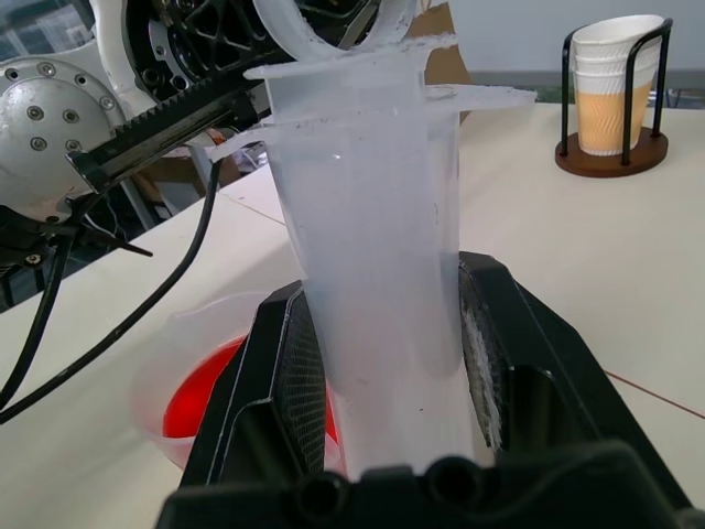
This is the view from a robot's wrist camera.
Between the spot at pixel (649,158) and the spot at pixel (316,332), the lens is nearest to the spot at pixel (316,332).
Between the spot at pixel (250,54) and the syringe at (369,254), the one closer to the camera is the syringe at (369,254).
The spot at pixel (323,125) has a depth from the camera of 2.9 inches.
The distance from the camera to the spot at pixel (46,212) is 7.4 inches.
